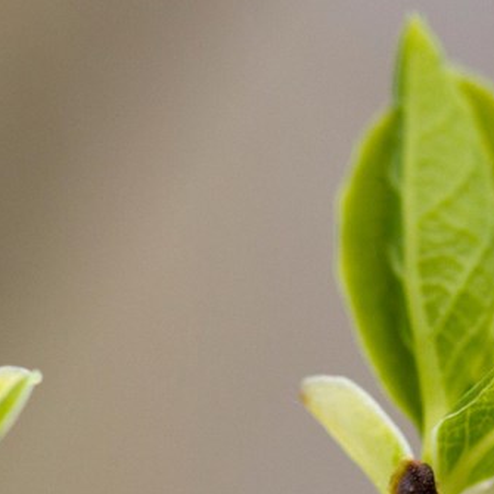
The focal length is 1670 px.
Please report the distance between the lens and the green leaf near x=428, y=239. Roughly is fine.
11 centimetres
